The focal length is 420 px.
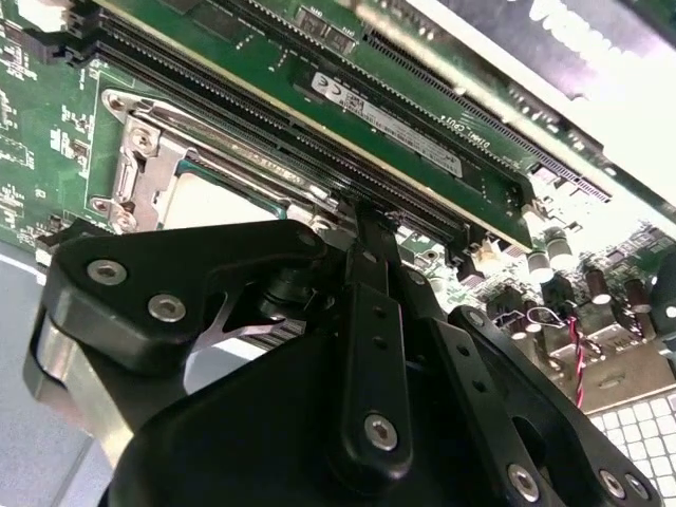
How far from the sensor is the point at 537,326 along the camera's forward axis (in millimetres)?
171

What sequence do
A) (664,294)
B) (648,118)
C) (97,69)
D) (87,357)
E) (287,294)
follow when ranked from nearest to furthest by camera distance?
(648,118)
(87,357)
(287,294)
(97,69)
(664,294)

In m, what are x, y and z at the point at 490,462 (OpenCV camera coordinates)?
(0.024, 0.033, 0.065)

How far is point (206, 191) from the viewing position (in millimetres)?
151

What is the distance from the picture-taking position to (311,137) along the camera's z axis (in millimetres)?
132

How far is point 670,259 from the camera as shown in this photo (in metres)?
0.149

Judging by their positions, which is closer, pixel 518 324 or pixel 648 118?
pixel 648 118

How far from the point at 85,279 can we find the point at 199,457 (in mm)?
35

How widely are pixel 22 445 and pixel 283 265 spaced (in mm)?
157

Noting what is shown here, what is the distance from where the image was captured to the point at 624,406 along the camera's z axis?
158 millimetres

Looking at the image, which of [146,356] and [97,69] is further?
[97,69]

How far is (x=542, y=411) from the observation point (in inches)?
3.68

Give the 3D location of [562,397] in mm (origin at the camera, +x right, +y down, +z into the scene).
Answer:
(53, 34, 97)

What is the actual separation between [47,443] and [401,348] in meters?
0.176

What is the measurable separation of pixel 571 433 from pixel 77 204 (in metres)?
0.195

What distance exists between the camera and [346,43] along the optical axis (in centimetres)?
11.4

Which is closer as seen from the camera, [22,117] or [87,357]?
[87,357]

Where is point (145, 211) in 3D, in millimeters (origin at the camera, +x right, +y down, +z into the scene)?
(-76, -16, 165)

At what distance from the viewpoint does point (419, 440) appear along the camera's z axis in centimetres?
7.4

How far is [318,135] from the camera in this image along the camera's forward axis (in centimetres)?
13.0

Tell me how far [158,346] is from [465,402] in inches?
2.14

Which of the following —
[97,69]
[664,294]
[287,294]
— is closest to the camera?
[287,294]

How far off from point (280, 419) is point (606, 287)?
141 mm
